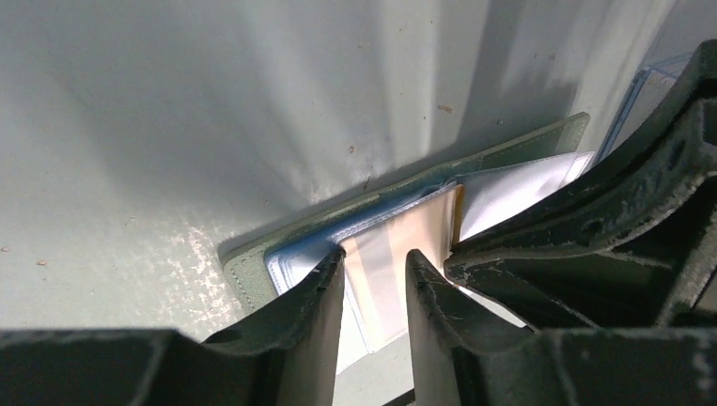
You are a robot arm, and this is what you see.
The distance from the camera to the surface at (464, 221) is 177 mm.
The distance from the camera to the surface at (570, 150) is 196 mm.
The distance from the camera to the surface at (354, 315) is 187 mm.
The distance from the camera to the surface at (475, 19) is 122 mm.
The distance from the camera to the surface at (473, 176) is 161 mm.
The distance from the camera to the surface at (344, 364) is 218 mm.
